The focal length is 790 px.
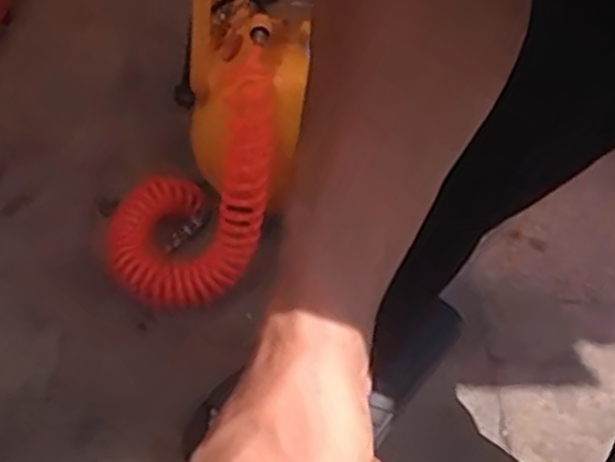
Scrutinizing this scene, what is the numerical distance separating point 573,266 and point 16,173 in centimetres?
82.0

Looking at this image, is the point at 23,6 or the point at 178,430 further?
the point at 23,6

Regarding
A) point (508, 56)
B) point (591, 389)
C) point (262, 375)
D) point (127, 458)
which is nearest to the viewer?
point (262, 375)

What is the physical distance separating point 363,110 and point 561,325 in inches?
33.36

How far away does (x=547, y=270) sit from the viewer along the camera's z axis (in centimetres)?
113.4

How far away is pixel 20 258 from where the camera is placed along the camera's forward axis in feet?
3.45

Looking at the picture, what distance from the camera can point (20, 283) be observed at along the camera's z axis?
39.53 inches

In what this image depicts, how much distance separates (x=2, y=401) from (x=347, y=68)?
728 mm

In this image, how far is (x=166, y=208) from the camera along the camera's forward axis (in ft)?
3.44

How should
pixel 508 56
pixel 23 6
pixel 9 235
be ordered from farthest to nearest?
pixel 23 6
pixel 9 235
pixel 508 56

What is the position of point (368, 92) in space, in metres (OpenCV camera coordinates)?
(0.023, -0.053, 0.307)

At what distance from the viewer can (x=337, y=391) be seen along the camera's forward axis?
29.2cm

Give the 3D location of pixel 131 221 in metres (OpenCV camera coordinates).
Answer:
(-0.231, -0.012, 1.035)

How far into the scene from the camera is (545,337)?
1.05m

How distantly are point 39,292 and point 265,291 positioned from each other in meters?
0.29

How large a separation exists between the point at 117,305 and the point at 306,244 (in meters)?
0.73

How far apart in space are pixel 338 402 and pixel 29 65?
1.10 meters

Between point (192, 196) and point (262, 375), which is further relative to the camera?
point (192, 196)

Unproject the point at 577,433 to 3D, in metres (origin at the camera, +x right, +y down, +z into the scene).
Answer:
(0.316, 0.236, 0.941)

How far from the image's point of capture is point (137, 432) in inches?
34.89

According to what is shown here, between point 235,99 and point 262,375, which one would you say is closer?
point 262,375

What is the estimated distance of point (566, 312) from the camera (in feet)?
3.57

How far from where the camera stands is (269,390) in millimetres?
290
